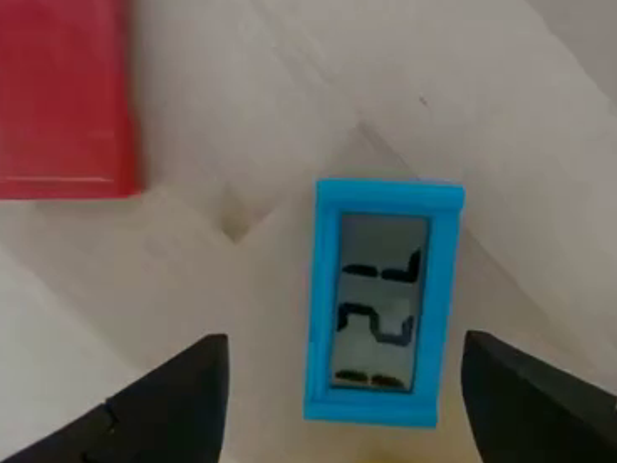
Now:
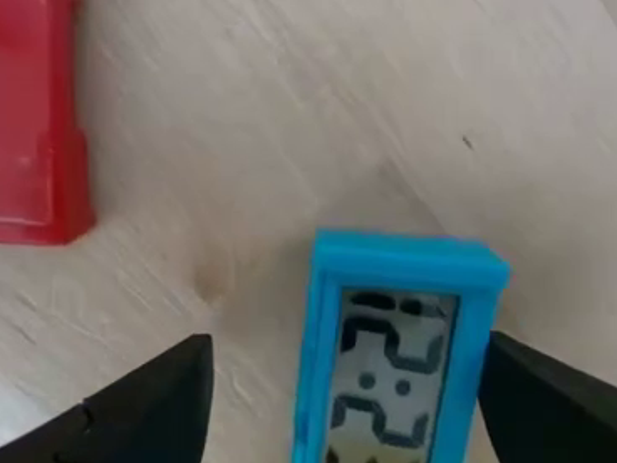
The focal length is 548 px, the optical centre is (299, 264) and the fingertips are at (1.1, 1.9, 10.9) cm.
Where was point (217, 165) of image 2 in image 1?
[235, 132]
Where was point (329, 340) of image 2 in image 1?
[332, 258]
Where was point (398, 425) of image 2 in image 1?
[389, 326]
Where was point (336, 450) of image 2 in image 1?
[342, 350]
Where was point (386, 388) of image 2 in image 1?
[378, 296]
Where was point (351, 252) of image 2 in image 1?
[344, 186]
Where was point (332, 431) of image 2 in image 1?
[338, 333]
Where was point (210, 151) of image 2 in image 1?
[229, 123]
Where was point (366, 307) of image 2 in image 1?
[359, 231]
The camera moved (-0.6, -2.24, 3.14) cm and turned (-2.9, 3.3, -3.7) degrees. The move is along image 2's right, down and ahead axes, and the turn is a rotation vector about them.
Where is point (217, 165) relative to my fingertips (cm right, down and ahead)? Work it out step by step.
Same point in image 1: (235, 132)
Lens distortion: small
Without the rotation = (235, 132) rotated by (2.9, -3.3, 3.7) degrees = (211, 96)
Parallax in y = 96 − 165 = -69 px
Pixels from centre = 96 − 264 = -168 px
Depth = (focal length × move down − pixels from centre × move ahead) / parallax = (548 × (-2.24) − (-168) × 3.14) / (-69) = (-1227.52 − (-527.52)) / (-69) = -700 / (-69) = 10.1 cm
Right of the camera = (x − centre x) × depth / focal length = (217 − 299) × 10.1 / 548 = -1.5 cm
Down from the camera = (y − centre y) × depth / focal length = (165 − 264) × 10.1 / 548 = -1.8 cm
Offset = (right, down, depth) − fingertips = (-1.5, -1.8, 10.1) − (1.1, 1.9, 10.9) = (-2.6, -3.7, -0.8) cm
Would the fingertips close on that exact spot? no
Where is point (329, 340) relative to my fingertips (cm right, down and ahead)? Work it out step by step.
Same point in image 1: (332, 258)
Lens distortion: small
Without the rotation = (332, 258) rotated by (2.9, -3.3, 3.7) degrees = (302, 231)
Parallax in y = 231 − 340 = -109 px
Pixels from centre = 231 − 264 = -33 px
Depth = (focal length × move down − pixels from centre × move ahead) / parallax = (548 × (-2.24) − (-33) × 3.14) / (-109) = (-1227.52 − (-103.62)) / (-109) = -1123.9 / (-109) = 10.3 cm
Right of the camera = (x − centre x) × depth / focal length = (329 − 299) × 10.3 / 548 = 0.6 cm
Down from the camera = (y − centre y) × depth / focal length = (340 − 264) × 10.3 / 548 = 1.4 cm
Offset = (right, down, depth) − fingertips = (0.6, 1.4, 10.3) − (1.1, 1.9, 10.9) = (-0.5, -0.5, -0.6) cm
Would the fingertips close on that exact spot? yes
